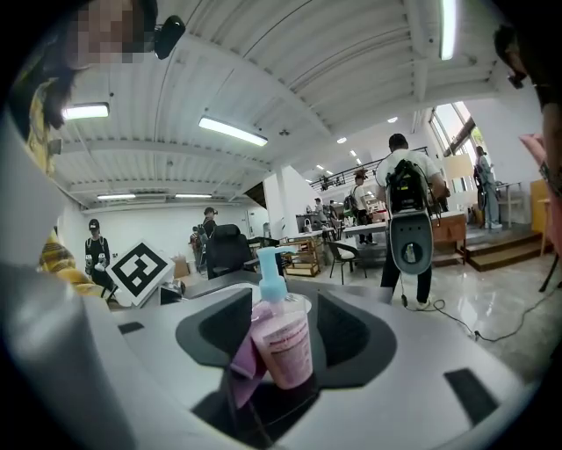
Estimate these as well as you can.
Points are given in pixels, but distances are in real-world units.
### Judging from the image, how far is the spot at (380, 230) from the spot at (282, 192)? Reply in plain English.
Best guess: 237 cm.

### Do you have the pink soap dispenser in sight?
yes

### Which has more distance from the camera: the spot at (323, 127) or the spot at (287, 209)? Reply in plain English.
The spot at (287, 209) is deeper.

